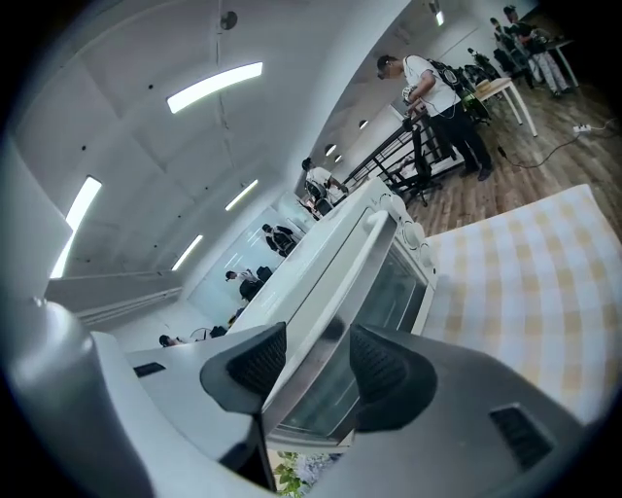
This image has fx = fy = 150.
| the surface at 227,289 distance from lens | 409.0 centimetres |
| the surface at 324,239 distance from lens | 16.4 centimetres |
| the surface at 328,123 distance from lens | 262.1 centimetres |
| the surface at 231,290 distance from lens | 412.3 centimetres |
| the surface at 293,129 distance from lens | 296.1 centimetres |
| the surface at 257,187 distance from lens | 457.5 centimetres |
